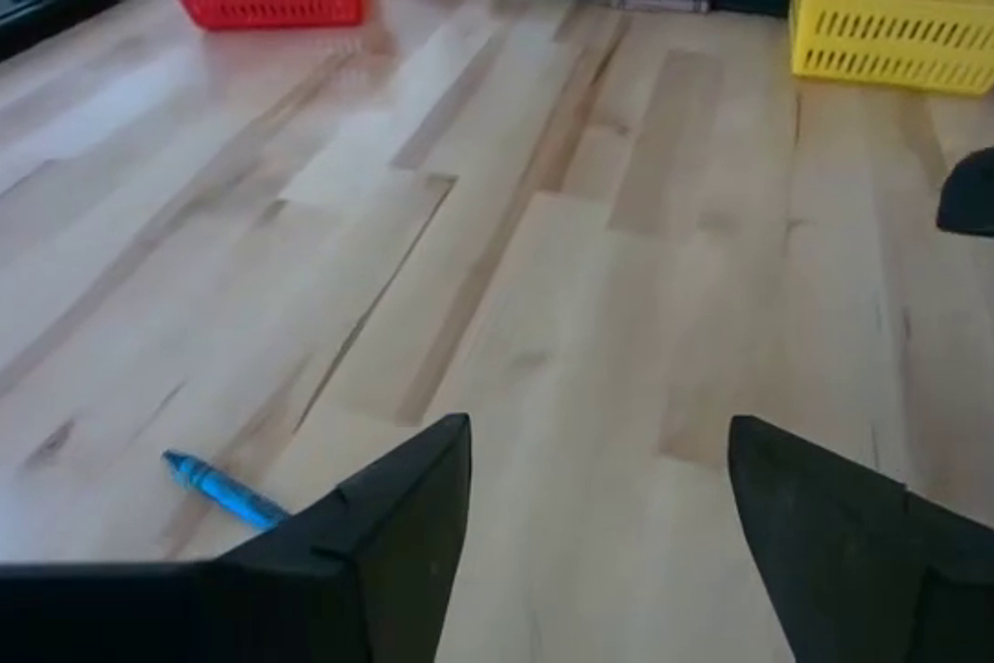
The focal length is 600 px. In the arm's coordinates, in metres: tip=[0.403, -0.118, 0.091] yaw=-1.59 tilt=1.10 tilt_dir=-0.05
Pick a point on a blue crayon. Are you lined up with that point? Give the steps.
Blue crayon: pixel (194, 472)
Where the gripper would land, going straight down: (565, 618)
Offset right in the image ≈ -0.129 m
Offset up in the image ≈ 0.045 m
Image right, in the arm's axes = (cos(yaw), sin(yaw)) = (cos(-1.59), sin(-1.59)) = (-0.019, -1.000)
Image up, in the arm's axes = (-sin(yaw), cos(yaw)) = (1.000, -0.019)
Move = offset right * image right + offset up * image up = -0.129 * (-0.019, -1.000) + 0.045 * (1.000, -0.019) = (0.047, 0.128) m
Goal = tip + move = (0.403, -0.118) + (0.047, 0.128) = (0.450, 0.010) m
Length of the move = sqrt(0.047^2 + 0.128^2) = 0.136 m
Lined up (within 0.02 m)? 0.136 >= 0.02, so no
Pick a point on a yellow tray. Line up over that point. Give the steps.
Yellow tray: pixel (930, 45)
Where the gripper would land, going straight down: (565, 618)
Offset right in the image ≈ 0.235 m
Offset up in the image ≈ 0.329 m
Image right, in the arm's axes = (cos(yaw), sin(yaw)) = (cos(-1.59), sin(-1.59)) = (-0.019, -1.000)
Image up, in the arm's axes = (-sin(yaw), cos(yaw)) = (1.000, -0.019)
Move = offset right * image right + offset up * image up = 0.235 * (-0.019, -1.000) + 0.329 * (1.000, -0.019) = (0.325, -0.241) m
Goal = tip + move = (0.403, -0.118) + (0.325, -0.241) = (0.728, -0.359) m
Length of the move = sqrt(0.325^2 + (-0.241)^2) = 0.405 m
Lined up already (within 0.02 m)? 0.405 >= 0.02, so no
